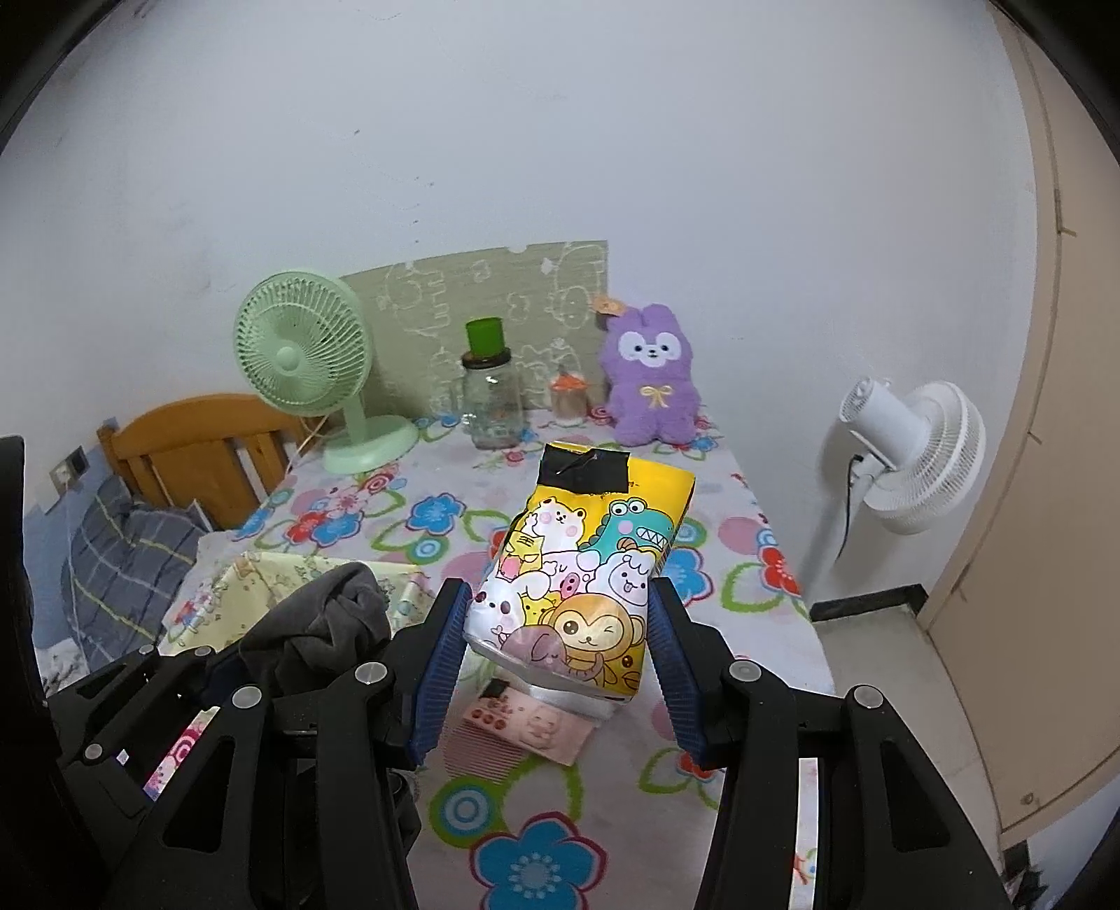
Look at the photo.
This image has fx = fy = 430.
As the camera sees it, how much left or right, up or down, and forward or back does the yellow cartoon-animal pack at column 558, row 607 need to travel to get to the purple plush bunny at column 647, row 355? Measure in millimeters. Use signs: + is right and up and forward. Return JSON.
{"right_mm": 130, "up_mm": 212, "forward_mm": 480}
Is the purple plush bunny less than 260 mm in width? Return JSON.
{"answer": true}
